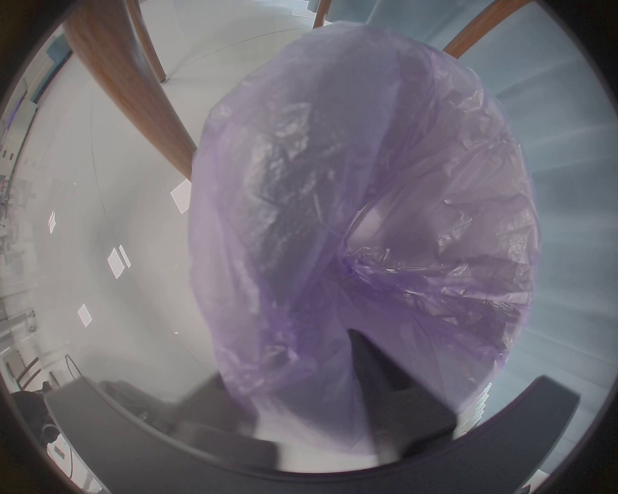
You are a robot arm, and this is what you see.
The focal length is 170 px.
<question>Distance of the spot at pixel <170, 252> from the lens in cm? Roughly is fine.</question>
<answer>27</answer>
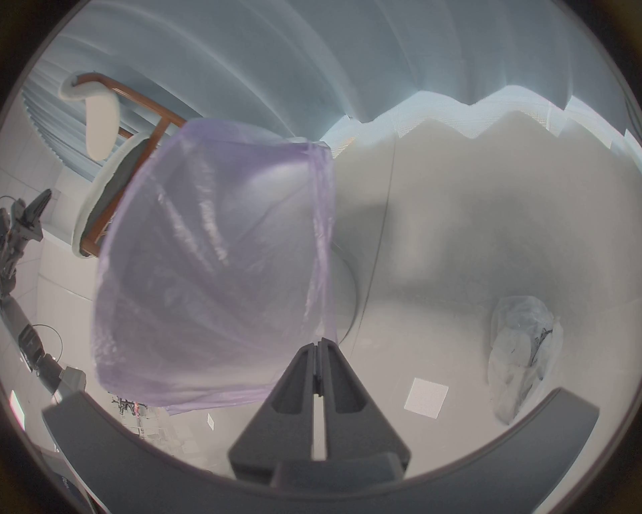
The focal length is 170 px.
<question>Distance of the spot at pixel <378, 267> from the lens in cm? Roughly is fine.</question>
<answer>23</answer>
